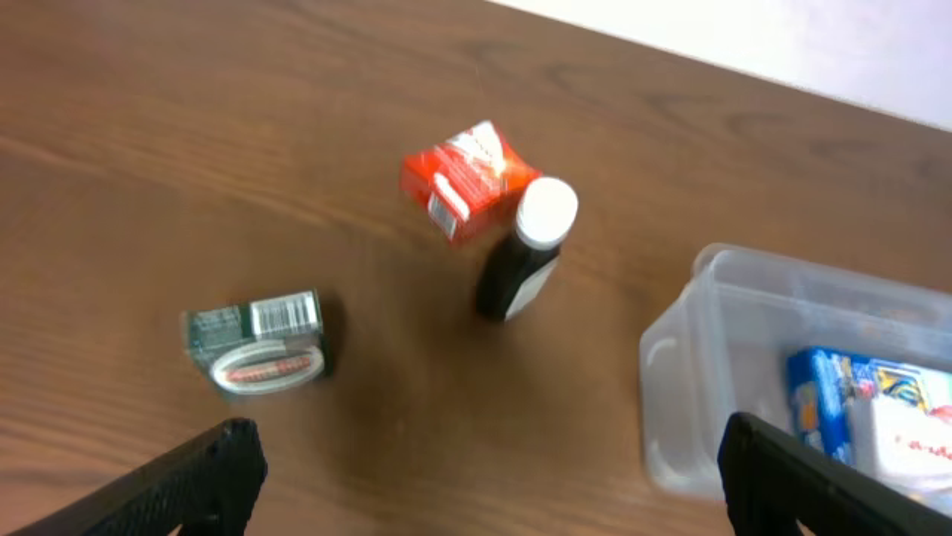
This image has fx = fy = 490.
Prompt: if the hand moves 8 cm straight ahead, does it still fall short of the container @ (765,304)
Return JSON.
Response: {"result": true}

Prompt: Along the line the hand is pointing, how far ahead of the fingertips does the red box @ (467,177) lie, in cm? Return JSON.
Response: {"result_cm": 27.9}

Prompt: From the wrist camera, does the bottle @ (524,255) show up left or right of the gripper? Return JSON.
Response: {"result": "right"}

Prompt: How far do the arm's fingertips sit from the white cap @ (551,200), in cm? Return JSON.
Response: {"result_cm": 18.3}

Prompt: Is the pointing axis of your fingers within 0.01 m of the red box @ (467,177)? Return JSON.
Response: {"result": false}

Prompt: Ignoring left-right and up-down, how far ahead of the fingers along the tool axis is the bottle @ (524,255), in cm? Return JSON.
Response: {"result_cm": 18.5}

